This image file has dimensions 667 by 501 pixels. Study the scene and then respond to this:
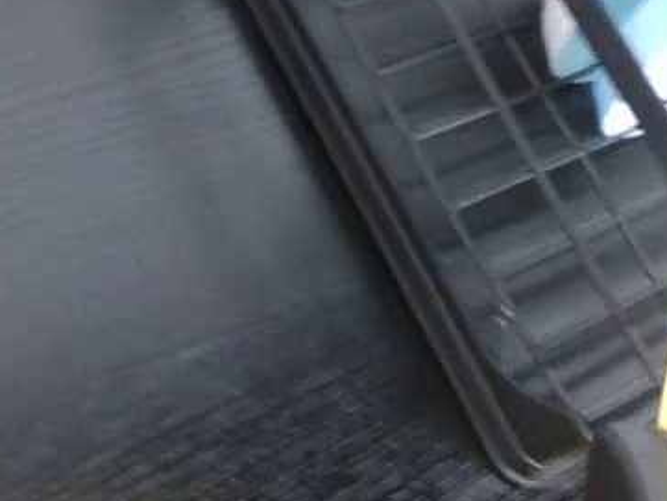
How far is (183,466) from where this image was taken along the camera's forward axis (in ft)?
1.227

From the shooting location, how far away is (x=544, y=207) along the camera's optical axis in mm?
479

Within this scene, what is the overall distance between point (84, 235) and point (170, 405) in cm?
6.8

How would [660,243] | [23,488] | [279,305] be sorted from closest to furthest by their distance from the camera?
1. [23,488]
2. [279,305]
3. [660,243]

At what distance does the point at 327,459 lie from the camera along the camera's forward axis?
0.398 metres

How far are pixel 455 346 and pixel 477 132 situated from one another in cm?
10.2

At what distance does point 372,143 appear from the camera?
432 mm

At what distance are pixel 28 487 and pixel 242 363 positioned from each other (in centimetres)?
8.8

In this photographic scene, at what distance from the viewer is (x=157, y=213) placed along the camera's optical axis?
1.333 feet

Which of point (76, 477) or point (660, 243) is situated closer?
point (76, 477)

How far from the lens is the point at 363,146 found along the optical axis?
0.433 metres

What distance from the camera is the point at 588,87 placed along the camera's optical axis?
501mm

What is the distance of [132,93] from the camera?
0.422 m

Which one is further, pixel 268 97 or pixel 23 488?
pixel 268 97

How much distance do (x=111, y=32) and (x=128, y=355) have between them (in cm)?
13.3

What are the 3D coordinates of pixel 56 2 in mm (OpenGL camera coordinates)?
(-107, 96, -424)

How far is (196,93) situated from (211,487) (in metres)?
0.154

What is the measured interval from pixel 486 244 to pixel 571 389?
0.065m

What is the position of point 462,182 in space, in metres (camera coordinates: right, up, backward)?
(0.053, 0.028, -0.461)

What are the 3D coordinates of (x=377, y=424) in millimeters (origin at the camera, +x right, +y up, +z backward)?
(16, -64, -413)

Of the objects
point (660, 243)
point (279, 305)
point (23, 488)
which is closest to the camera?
point (23, 488)

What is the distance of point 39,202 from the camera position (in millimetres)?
387

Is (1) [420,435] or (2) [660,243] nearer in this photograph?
(1) [420,435]
